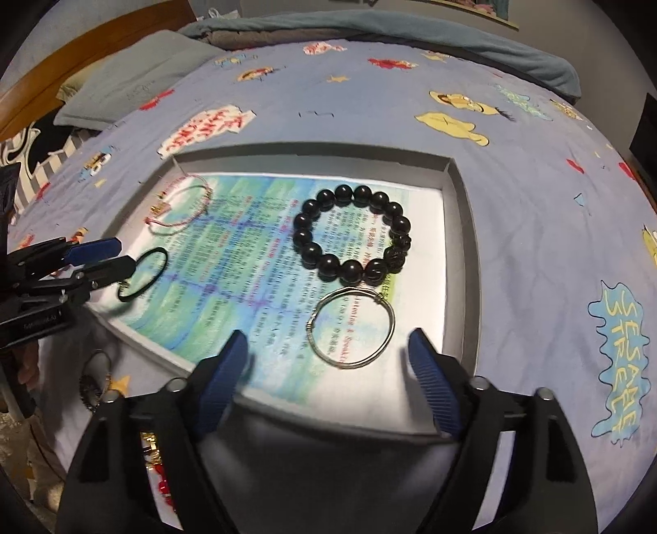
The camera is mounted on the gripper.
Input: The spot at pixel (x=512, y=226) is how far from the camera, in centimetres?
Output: Approximately 16.6 cm.
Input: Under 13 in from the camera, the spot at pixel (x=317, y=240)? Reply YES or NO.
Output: YES.
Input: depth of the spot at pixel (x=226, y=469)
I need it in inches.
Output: Approximately 3.9 in.
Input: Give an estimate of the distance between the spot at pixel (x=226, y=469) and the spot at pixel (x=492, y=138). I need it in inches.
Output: Approximately 16.6 in.
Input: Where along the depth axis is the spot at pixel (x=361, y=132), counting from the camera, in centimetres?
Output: Approximately 25.8 cm.
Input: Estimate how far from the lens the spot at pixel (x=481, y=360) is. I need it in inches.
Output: Approximately 4.7 in.
